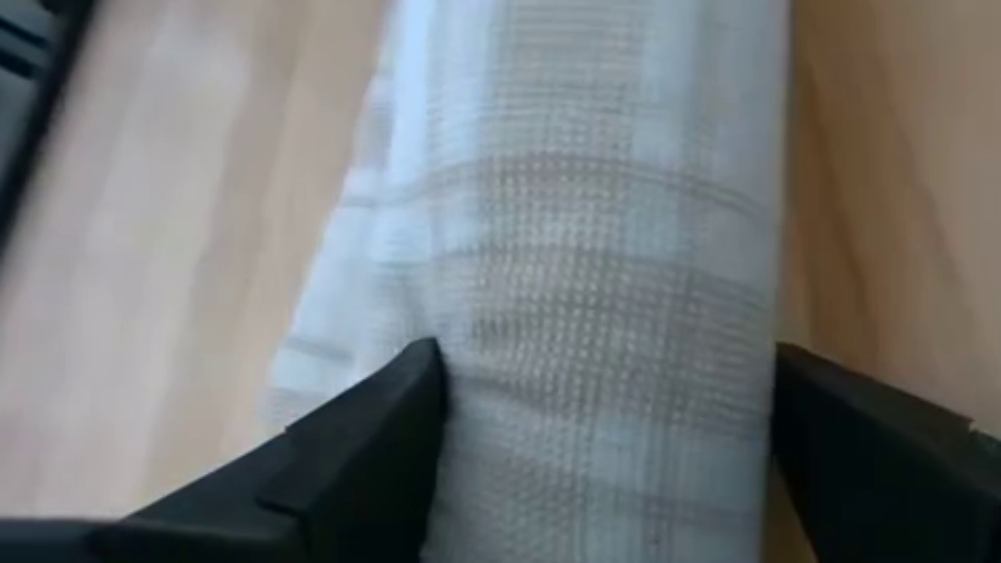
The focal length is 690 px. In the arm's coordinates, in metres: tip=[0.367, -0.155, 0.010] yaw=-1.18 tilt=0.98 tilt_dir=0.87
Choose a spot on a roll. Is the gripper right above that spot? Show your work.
Roll: at (589, 243)
Going straight down, the gripper lands at: (606, 388)
Gap right in the picture ≈ 0.009 m, ignoring height (the point only appears left of the landing spot because of the viewpoint)
Gap up in the picture ≈ 0.015 m
Picture right, in the arm's axes = (cos(yaw), sin(yaw)) = (cos(-1.18), sin(-1.18)) = (0.381, -0.925)
Picture up, in the arm's axes = (-sin(yaw), cos(yaw)) = (0.925, 0.381)
Move = gap right × picture right + gap up × picture up = 0.009 × (0.381, -0.925) + 0.015 × (0.925, 0.381) = (0.017, -0.003) m
Target = tip + move = (0.367, -0.155) + (0.017, -0.003) = (0.384, -0.158) m
Distance to move = √(0.017² + (-0.003)²) = 0.017 m
Lined up (within 0.02 m)? 0.017 < 0.02, so yes
